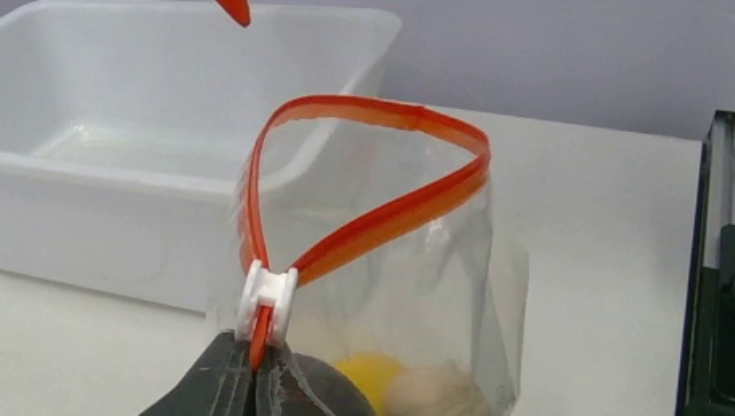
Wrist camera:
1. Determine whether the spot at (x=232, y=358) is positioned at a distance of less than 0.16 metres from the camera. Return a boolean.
True
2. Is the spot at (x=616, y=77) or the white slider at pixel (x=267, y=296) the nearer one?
The white slider at pixel (x=267, y=296).
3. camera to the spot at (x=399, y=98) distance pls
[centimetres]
89.0 centimetres.
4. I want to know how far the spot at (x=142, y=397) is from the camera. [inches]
18.3 inches.
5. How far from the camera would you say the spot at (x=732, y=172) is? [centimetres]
68.8 centimetres.
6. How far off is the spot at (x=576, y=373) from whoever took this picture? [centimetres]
48.8 centimetres.
